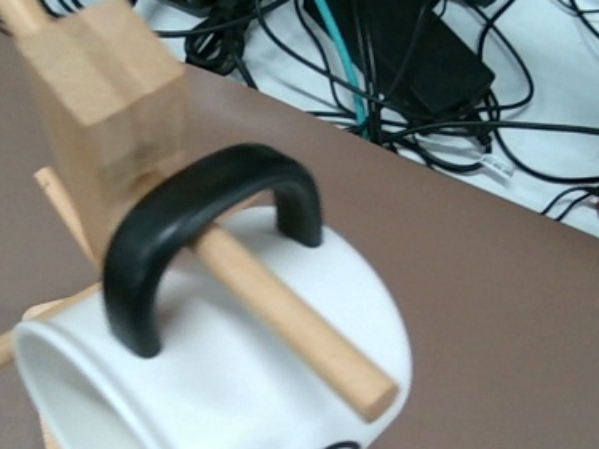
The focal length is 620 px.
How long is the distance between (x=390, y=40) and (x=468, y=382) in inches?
11.85

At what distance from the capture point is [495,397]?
1.524 feet

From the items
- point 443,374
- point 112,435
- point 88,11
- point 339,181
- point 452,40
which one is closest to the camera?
point 88,11

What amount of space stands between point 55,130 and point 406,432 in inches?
14.58

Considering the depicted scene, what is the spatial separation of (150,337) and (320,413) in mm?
48

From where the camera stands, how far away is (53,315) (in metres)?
0.157

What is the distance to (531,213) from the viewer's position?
0.544 metres

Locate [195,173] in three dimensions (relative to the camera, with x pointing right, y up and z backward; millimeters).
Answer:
(-23, 11, -137)

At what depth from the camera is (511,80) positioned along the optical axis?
0.620 meters

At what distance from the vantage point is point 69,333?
14.6cm

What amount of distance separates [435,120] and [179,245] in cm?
46.2

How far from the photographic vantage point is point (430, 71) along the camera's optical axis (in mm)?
566

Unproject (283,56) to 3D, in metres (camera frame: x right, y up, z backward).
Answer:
(-0.015, 0.153, -0.582)

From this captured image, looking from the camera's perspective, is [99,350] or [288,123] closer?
[99,350]

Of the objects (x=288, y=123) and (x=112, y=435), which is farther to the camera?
(x=288, y=123)

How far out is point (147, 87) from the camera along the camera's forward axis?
0.125 meters

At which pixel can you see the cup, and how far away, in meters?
[257,411], 0.146 meters

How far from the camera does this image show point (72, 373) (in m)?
0.184
